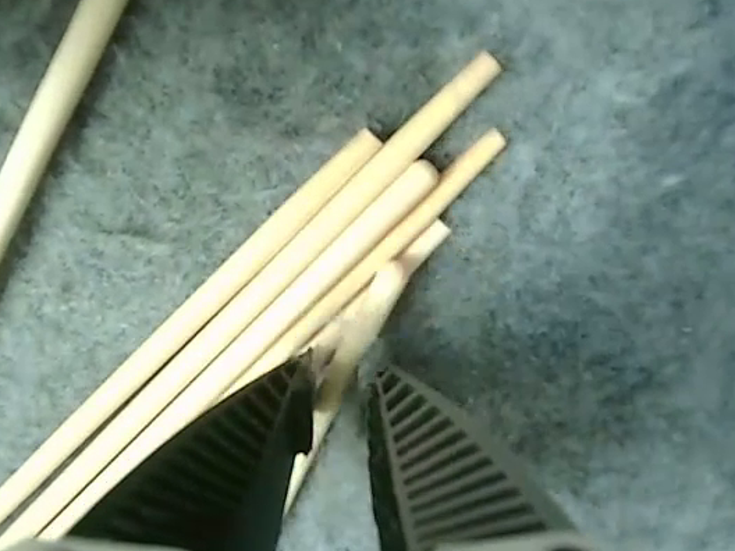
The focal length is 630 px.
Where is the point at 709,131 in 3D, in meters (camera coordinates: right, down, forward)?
(0.056, -0.024, 0.106)

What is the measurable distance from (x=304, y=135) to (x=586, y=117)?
46 mm

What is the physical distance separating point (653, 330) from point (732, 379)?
0.070 feet

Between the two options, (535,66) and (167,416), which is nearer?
(535,66)

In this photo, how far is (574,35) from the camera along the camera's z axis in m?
0.10

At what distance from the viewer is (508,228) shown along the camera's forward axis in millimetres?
113

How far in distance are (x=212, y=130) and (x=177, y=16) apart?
0.058 feet

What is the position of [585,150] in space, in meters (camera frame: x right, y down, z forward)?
(0.036, -0.021, 0.107)

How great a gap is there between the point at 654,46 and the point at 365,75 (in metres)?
0.04

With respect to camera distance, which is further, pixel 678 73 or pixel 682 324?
pixel 682 324

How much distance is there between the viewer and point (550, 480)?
14.0 cm

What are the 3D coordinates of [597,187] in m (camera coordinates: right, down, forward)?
(0.039, -0.015, 0.110)

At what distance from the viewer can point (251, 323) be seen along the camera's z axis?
0.12 metres

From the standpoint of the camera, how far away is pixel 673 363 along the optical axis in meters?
0.13

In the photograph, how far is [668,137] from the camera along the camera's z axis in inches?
4.19

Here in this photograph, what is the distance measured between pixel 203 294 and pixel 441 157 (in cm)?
4.9

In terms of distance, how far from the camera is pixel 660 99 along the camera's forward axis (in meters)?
0.10

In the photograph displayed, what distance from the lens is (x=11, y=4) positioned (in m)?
0.09

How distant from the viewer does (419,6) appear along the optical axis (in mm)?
96

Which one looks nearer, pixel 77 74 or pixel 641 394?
pixel 77 74

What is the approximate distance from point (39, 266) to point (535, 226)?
0.295 feet
